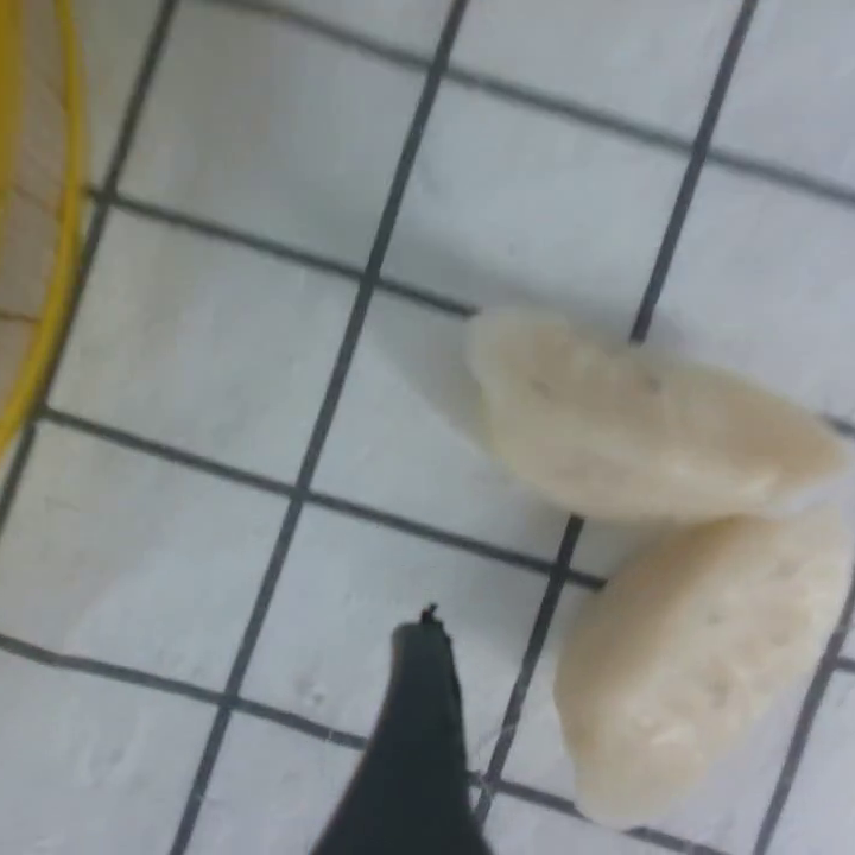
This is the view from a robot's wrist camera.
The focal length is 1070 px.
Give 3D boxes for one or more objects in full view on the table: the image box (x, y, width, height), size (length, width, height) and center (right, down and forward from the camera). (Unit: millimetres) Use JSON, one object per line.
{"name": "white dumpling", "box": [467, 309, 380, 212], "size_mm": [65, 30, 21], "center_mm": [35, 2, 192]}
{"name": "white dumpling", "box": [555, 506, 298, 322], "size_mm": [65, 33, 20], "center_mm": [44, 37, 193]}

